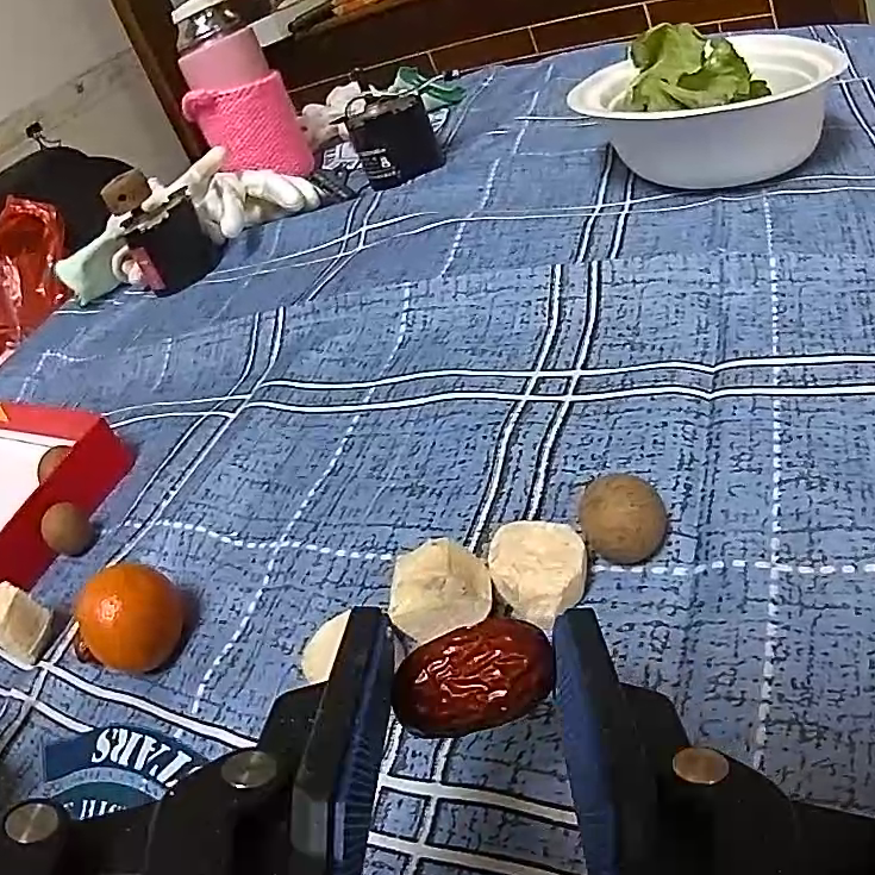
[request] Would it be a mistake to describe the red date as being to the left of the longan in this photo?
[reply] no
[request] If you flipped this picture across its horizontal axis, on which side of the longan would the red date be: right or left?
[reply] left
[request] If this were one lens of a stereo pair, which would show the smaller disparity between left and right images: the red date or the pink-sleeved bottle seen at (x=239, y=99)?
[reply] the pink-sleeved bottle
